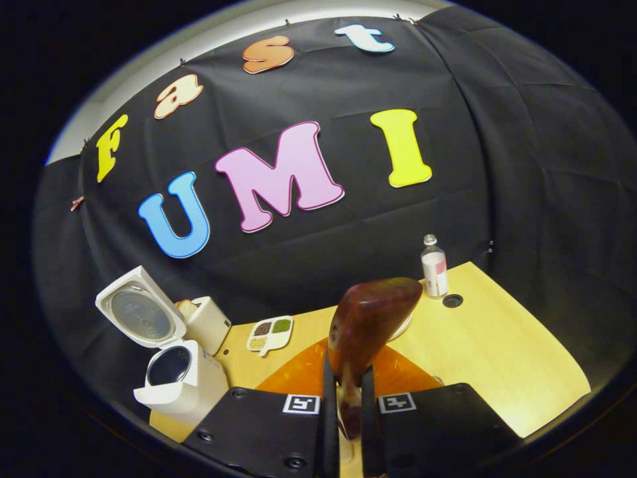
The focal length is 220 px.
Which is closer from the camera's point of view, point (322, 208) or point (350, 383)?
point (350, 383)

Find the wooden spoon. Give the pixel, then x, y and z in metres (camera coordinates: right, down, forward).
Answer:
[365, 331], at (0.016, 0.038, 0.070)

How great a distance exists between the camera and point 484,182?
618mm

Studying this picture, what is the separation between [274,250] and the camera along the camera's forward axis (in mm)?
690

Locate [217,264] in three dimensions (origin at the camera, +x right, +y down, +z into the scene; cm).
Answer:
(-36.6, 10.0, 70.3)

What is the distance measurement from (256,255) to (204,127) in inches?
21.38

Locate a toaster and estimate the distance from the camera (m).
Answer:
(208, 324), 0.594 m

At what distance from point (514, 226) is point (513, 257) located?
6.17 inches

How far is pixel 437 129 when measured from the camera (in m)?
0.561

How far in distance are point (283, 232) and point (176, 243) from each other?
1.396 ft

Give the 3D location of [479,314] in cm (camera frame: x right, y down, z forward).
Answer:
(36.8, 20.1, 36.0)

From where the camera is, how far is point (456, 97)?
0.507 m

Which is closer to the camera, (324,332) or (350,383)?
(350,383)

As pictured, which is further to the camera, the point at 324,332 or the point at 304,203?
the point at 304,203

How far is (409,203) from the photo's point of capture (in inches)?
25.43

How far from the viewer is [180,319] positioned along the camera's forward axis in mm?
415

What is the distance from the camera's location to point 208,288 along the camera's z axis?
733 millimetres

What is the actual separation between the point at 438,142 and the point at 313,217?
52.4 cm

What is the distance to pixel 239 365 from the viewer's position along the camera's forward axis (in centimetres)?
48.5
